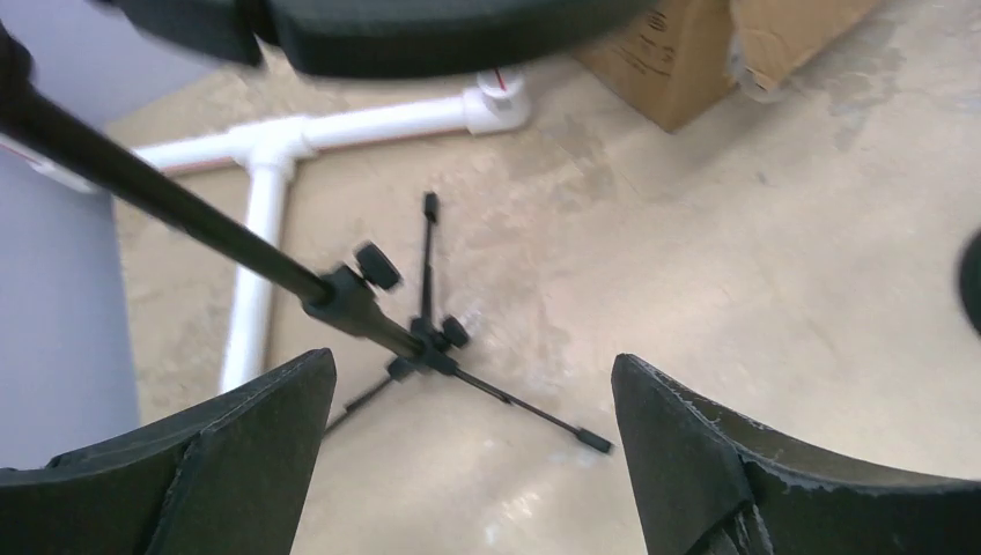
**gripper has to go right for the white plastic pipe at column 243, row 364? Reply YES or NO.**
NO

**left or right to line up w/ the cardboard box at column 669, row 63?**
right

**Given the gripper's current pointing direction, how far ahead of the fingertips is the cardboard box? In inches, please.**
8.7

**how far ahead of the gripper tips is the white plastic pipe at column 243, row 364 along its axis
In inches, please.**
4.0

